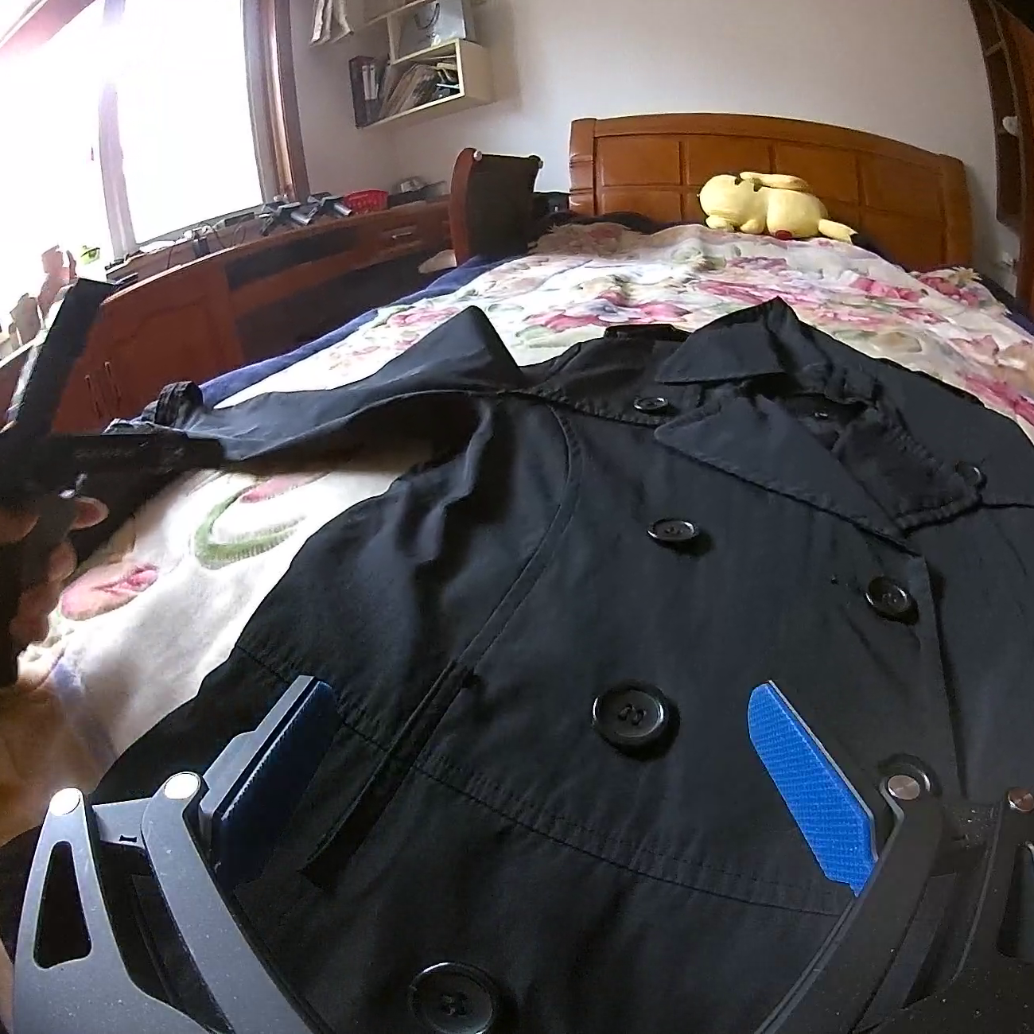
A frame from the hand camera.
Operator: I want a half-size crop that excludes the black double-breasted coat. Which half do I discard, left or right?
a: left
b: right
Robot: b
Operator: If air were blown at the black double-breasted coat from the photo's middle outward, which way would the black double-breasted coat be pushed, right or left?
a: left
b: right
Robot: b
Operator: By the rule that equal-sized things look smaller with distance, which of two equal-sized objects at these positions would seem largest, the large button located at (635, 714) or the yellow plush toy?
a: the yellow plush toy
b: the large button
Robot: b
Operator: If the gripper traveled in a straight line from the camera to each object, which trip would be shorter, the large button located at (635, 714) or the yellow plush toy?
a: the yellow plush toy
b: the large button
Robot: b
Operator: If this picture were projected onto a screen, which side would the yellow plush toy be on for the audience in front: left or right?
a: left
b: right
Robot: b
